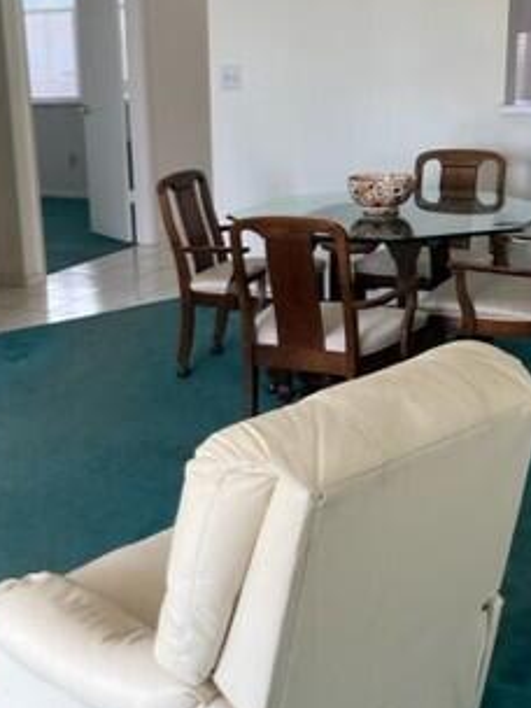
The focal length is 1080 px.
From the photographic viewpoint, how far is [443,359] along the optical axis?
1725mm

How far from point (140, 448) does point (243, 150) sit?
2.69 m

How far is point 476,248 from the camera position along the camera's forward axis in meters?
5.27

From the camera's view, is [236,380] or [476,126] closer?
[236,380]

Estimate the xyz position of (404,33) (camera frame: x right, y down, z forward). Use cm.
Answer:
(69, -162, 555)

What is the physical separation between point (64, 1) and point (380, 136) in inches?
180

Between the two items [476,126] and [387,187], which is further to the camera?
[476,126]

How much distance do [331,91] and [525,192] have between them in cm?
114

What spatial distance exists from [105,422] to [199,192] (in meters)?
1.19

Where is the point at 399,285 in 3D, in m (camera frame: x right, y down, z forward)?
(0.49, -0.25, 4.05)

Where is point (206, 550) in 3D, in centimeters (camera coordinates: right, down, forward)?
(-8, 26, 145)

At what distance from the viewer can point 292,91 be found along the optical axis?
587 cm

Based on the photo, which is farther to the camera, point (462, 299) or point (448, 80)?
point (448, 80)

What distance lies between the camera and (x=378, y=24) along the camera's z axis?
18.3 feet

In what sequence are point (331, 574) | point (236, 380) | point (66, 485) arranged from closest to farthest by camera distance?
point (331, 574), point (66, 485), point (236, 380)

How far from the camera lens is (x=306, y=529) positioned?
54.1 inches

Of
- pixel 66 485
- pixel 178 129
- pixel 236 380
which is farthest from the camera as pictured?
pixel 178 129

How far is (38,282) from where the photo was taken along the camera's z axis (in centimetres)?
649

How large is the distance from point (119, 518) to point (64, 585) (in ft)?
4.73

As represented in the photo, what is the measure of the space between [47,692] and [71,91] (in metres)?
8.24

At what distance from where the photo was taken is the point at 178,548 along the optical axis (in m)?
1.49

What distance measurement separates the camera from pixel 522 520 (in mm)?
3287

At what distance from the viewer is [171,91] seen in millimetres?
7611
